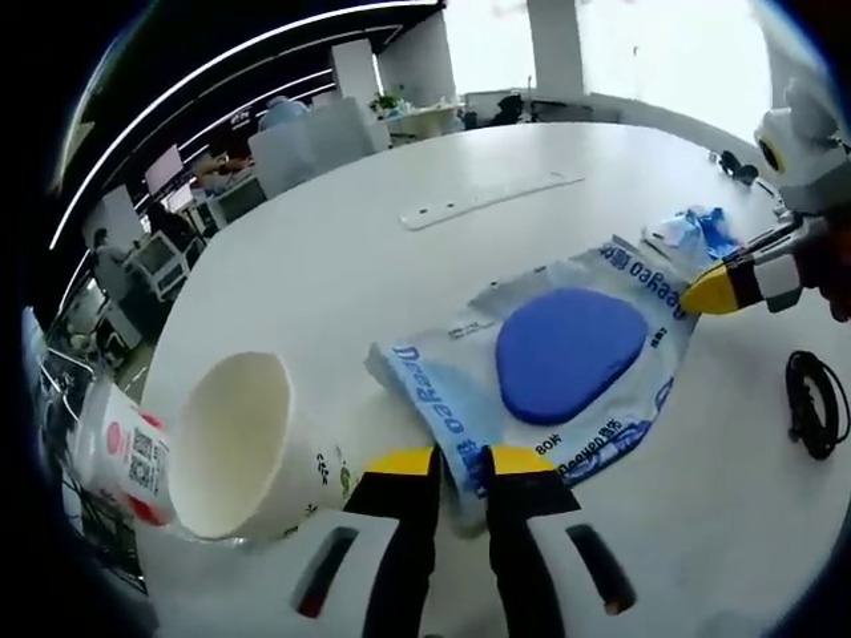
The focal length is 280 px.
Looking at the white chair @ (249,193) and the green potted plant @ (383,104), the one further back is the green potted plant.
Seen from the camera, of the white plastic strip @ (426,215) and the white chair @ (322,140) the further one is the white chair.
